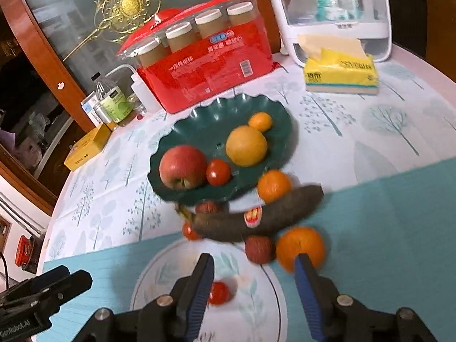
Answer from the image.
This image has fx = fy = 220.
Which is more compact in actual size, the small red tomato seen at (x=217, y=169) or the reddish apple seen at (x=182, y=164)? The small red tomato.
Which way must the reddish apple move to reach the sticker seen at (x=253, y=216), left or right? Right.
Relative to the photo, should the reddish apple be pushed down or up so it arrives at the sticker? Down.
